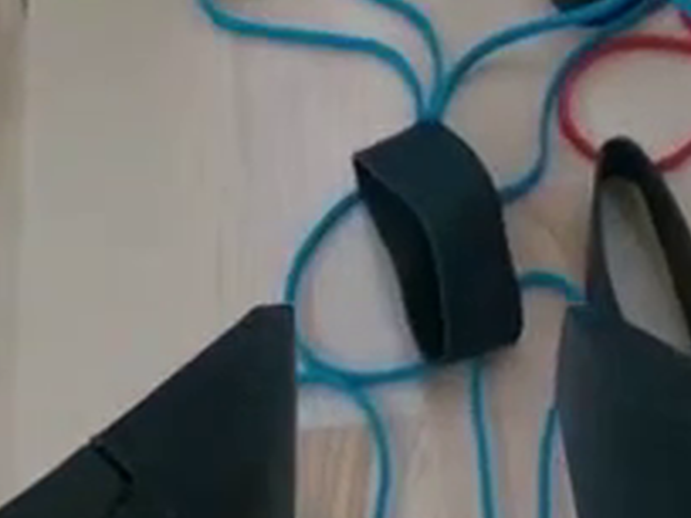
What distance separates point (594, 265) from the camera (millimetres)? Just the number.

236

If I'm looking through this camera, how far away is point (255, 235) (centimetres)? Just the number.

24.9

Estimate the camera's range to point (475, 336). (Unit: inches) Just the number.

8.8

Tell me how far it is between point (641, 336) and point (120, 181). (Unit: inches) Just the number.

7.0

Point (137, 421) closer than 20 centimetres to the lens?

yes

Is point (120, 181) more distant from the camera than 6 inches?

yes

